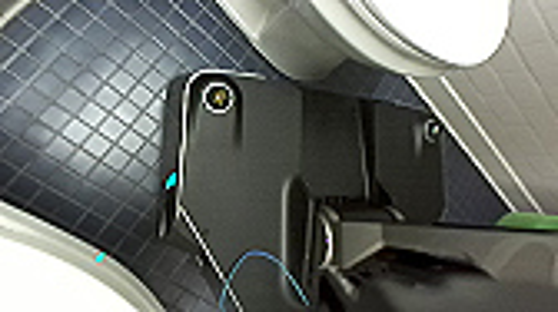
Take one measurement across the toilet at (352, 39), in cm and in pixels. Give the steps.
Physical span ≈ 59.2 cm
Opposite edges: (250, 39), (499, 39)
Apparent span = 499 − 250 = 249 px
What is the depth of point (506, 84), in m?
0.907
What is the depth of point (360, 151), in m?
0.693
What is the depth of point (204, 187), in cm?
51.0
